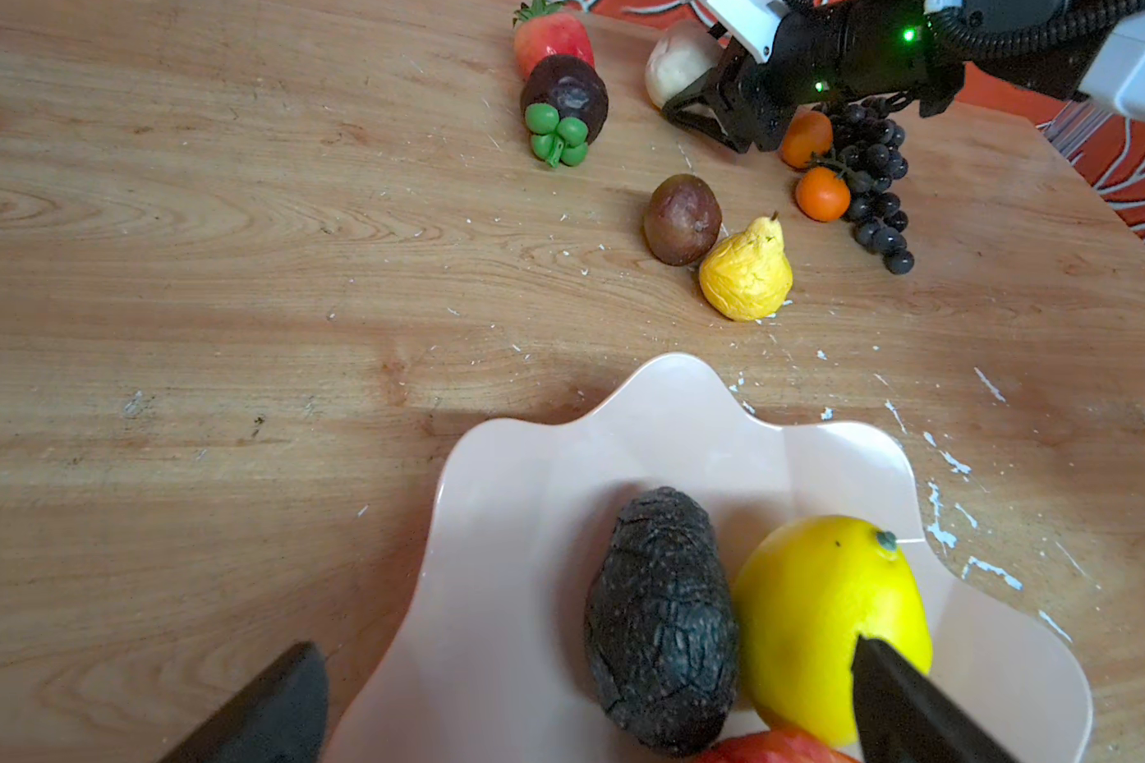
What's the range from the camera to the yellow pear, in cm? Estimated at 33.2 cm.
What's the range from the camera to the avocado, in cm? Estimated at 18.1 cm.
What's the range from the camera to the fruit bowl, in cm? Estimated at 20.6 cm.
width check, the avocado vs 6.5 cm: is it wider No.
